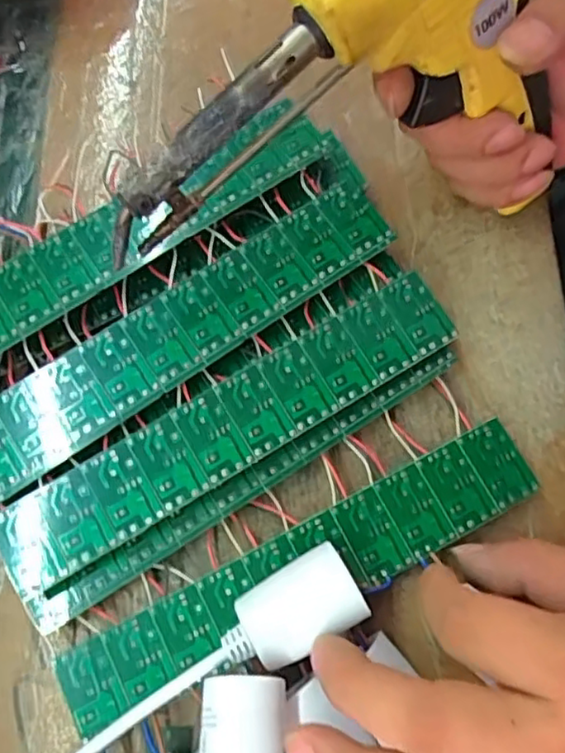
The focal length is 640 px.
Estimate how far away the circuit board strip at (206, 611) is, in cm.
25.6
